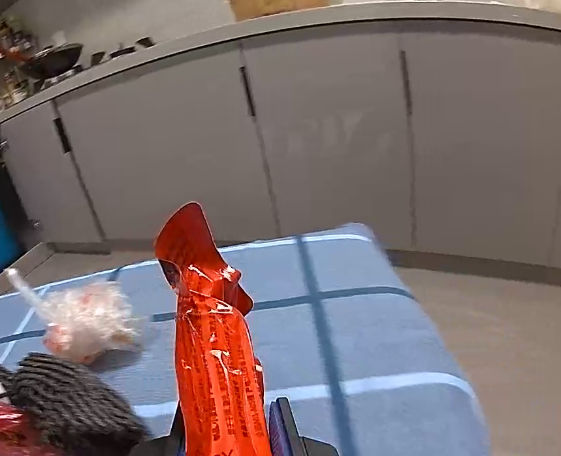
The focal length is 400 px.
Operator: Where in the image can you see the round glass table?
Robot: not in view
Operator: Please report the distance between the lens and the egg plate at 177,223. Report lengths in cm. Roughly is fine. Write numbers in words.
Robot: no egg plate visible
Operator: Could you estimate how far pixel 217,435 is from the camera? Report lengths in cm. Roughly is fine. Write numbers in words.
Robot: nine centimetres
